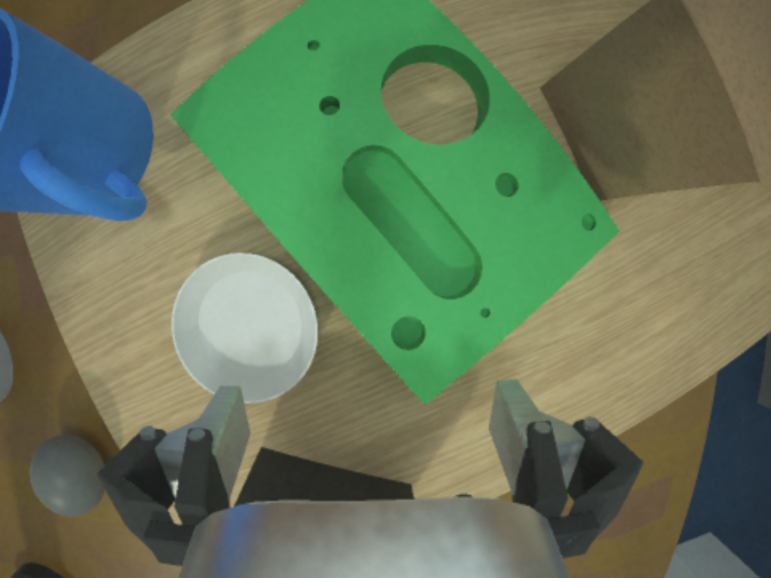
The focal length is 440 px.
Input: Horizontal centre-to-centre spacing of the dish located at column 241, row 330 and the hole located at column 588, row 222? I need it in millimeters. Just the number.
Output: 184
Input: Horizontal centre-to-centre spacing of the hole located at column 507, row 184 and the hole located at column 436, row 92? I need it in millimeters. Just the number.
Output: 56
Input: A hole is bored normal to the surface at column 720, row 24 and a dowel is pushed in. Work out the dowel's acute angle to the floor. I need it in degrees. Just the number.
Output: 90
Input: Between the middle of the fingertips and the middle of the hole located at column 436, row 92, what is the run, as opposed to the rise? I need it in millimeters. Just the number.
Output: 130
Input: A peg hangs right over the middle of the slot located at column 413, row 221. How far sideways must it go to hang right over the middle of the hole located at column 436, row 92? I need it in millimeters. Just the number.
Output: 65
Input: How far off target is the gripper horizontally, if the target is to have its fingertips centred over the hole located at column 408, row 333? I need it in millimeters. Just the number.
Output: 22
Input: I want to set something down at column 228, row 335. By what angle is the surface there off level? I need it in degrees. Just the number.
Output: 0
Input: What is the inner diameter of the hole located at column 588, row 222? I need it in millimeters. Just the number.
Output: 9
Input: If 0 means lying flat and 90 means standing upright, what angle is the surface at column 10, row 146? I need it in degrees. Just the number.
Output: 90
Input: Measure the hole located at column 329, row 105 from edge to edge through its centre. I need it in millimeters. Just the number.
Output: 10
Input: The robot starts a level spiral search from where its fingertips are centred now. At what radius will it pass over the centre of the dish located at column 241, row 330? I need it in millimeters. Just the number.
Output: 62
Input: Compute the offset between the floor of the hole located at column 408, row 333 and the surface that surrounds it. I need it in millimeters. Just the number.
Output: 11
